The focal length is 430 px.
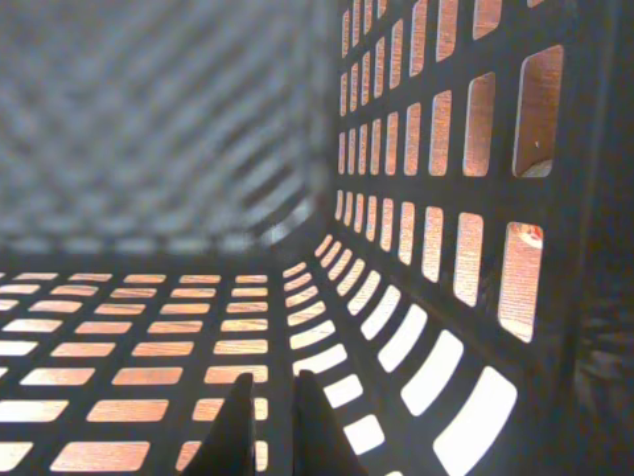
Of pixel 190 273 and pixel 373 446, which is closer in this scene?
pixel 373 446

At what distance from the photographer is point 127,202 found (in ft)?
0.93

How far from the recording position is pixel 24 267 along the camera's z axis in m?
0.28

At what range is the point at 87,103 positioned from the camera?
0.27 m

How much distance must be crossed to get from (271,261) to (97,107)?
0.513 feet

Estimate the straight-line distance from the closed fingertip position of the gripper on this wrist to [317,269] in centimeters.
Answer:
17.1

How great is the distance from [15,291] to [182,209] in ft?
0.37

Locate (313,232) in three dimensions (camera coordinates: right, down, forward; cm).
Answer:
(-0.3, -0.4, 29.7)

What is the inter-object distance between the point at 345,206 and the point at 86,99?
7.31 inches

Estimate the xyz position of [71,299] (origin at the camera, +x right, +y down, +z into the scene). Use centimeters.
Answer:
(-13.9, 3.5, 23.2)

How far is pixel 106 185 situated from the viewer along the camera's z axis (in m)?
0.28

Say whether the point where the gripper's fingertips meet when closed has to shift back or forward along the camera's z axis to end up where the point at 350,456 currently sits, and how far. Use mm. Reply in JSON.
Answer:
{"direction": "back", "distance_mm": 33}

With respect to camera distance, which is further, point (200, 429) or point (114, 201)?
point (114, 201)

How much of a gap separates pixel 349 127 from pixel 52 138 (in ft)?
0.65

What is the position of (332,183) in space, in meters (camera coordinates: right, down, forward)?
(0.009, -0.036, 0.287)

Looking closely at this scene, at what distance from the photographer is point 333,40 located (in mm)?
280

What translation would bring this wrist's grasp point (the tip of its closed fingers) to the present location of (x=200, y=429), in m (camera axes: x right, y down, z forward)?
(-0.030, 0.028, 0.043)

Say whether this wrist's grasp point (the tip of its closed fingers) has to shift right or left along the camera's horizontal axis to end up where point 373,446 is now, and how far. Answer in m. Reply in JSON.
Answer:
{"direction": "right", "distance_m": 0.024}

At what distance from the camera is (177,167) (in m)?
0.28

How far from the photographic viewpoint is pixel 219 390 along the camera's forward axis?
6.21 inches

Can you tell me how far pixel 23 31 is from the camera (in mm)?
261

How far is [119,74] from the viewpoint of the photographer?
0.27 metres

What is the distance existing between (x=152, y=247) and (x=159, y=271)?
0.70 inches

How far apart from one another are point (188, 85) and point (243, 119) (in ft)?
0.14

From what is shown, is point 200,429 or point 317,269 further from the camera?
point 317,269
